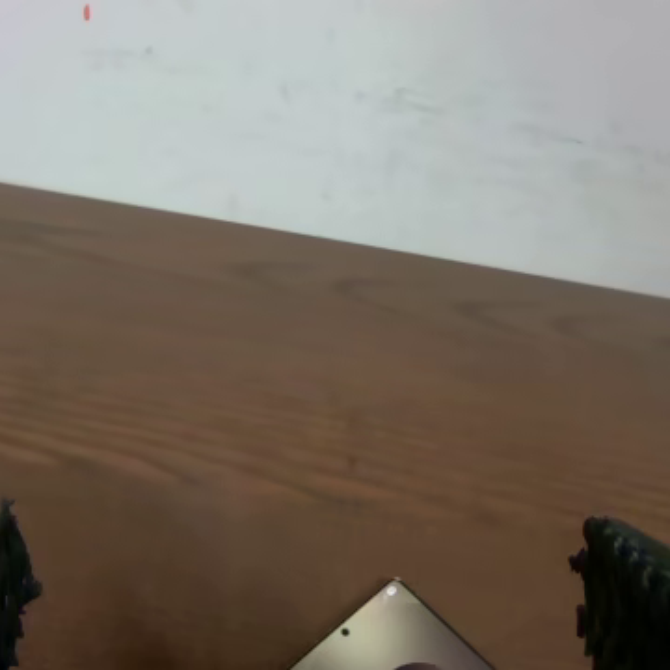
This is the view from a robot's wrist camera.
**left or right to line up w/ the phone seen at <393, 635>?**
right

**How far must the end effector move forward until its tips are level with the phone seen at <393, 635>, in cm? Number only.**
10.0

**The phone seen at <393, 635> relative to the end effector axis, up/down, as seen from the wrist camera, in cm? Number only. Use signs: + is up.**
-15.0

